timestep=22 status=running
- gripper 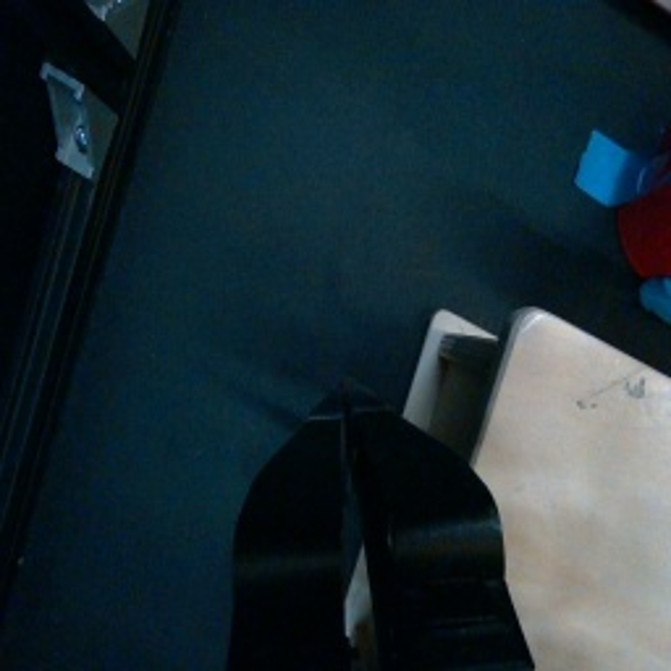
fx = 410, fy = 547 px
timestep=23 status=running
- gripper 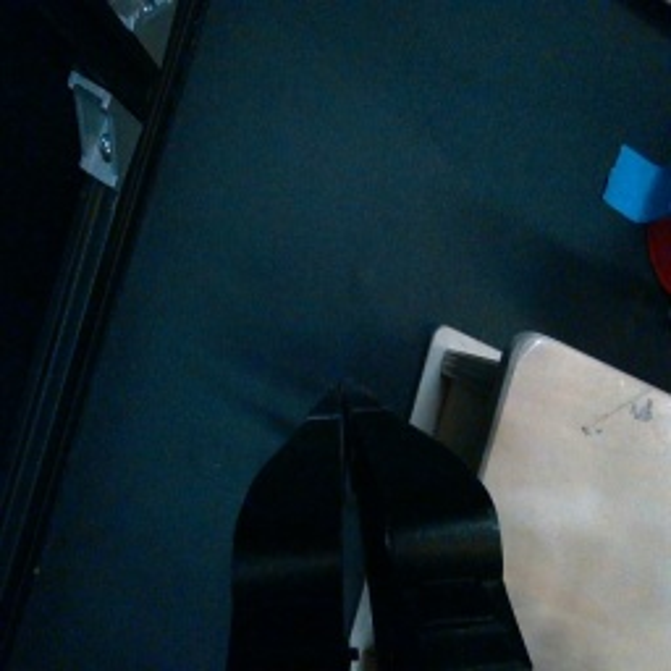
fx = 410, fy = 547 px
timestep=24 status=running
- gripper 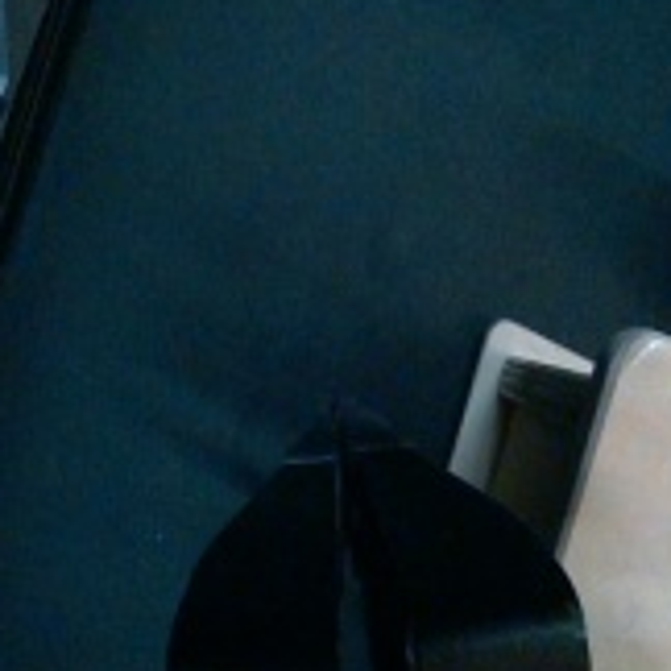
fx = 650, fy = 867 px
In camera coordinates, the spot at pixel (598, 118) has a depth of 22.8 cm.
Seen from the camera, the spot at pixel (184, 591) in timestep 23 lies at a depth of 23.5 cm.
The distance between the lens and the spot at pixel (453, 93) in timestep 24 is 22.7 cm.
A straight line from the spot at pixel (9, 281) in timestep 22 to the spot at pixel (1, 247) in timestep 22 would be 1.3 cm long.
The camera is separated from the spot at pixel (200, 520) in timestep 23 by 23.3 cm.
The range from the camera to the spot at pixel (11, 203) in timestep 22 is 19.7 cm.
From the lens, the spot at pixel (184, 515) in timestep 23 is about 23.3 cm away.
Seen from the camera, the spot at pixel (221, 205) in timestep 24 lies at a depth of 22.8 cm.
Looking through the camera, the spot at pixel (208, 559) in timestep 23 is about 23.5 cm away.
